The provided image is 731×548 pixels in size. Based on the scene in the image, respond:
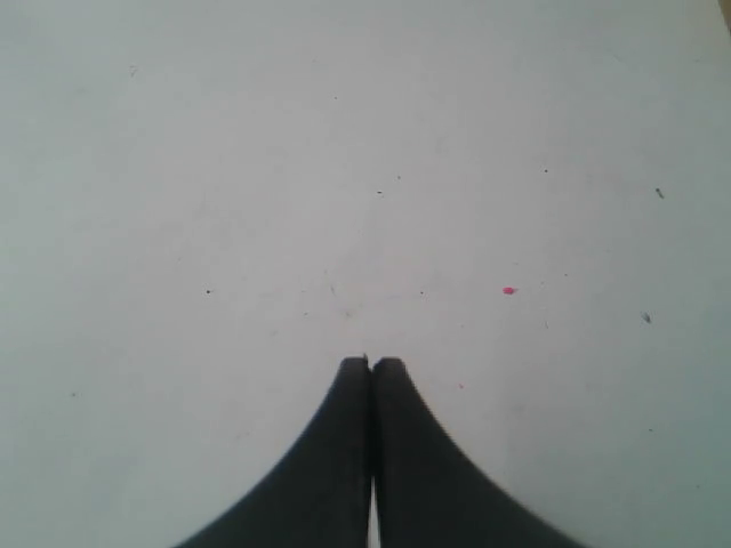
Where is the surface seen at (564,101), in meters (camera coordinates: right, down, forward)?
(0.121, -0.089, 0.341)

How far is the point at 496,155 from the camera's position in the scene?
12.51 inches

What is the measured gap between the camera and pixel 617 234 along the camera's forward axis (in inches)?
10.57

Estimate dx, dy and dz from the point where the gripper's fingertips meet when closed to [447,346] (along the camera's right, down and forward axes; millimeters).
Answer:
(34, 10, 123)

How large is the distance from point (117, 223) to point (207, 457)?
0.532 ft

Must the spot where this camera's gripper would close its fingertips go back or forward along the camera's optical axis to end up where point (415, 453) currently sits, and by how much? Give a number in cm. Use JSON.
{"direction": "back", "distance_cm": 4.0}

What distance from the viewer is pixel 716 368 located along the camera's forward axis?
0.718 ft

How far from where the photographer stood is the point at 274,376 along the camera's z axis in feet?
0.804

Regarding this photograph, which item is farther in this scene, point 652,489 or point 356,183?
point 356,183

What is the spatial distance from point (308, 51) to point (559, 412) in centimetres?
31.8

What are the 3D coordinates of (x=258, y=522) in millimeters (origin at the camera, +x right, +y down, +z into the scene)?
(-12, 31, 63)

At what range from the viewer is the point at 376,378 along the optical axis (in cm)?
10.5

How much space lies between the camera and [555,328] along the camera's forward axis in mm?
241

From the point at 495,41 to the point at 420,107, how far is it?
0.284 ft

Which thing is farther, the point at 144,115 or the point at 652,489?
the point at 144,115

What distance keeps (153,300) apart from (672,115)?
298 mm

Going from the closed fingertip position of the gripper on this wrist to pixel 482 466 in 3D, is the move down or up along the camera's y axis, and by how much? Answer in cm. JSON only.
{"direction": "down", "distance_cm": 4.9}

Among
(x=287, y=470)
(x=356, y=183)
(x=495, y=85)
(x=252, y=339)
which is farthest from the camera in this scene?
(x=495, y=85)

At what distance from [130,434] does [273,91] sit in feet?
0.813

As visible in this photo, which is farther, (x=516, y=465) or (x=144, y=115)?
(x=144, y=115)

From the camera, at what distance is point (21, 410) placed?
0.832ft

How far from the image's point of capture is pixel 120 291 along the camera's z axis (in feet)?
0.958

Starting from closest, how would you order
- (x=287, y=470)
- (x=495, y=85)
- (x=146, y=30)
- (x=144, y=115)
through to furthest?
(x=287, y=470)
(x=495, y=85)
(x=144, y=115)
(x=146, y=30)

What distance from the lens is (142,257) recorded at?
12.04 inches

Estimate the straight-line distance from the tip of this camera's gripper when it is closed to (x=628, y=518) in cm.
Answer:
12.7

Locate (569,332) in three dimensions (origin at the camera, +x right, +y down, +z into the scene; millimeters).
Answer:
(87, 35, 238)

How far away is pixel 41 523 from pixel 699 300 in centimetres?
27.9
